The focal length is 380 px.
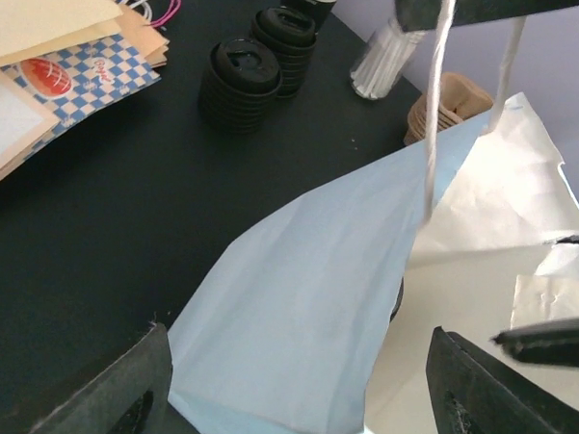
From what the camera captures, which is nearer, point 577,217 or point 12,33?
point 577,217

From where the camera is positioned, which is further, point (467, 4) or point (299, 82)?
point (299, 82)

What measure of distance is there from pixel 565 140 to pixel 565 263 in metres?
0.517

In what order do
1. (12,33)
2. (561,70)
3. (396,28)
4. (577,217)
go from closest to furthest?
(577,217) → (12,33) → (396,28) → (561,70)

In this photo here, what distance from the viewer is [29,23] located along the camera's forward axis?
1.187ft

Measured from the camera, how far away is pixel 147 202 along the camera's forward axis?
403mm

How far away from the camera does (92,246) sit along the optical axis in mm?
363

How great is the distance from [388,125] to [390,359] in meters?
0.407

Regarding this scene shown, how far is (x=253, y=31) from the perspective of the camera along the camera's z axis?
1.581ft

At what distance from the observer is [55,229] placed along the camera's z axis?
0.358m

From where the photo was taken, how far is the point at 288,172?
488 mm

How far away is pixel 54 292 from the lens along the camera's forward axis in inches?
13.17

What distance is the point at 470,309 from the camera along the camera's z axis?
0.911 ft

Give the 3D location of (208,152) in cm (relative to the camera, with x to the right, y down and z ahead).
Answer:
(-9.7, -7.8, 45.8)

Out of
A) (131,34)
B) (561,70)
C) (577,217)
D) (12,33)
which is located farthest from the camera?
(561,70)

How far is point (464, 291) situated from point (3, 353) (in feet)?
1.209

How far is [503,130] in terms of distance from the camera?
227mm

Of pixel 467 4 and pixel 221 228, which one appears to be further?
pixel 221 228

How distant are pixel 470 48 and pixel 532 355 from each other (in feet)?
2.294

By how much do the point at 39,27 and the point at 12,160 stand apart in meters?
0.135

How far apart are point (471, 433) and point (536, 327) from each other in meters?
0.026

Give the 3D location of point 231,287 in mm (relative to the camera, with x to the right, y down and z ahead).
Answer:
(-40, 49, 266)

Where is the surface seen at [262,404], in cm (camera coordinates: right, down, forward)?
(-1.0, 7.0, 14.1)
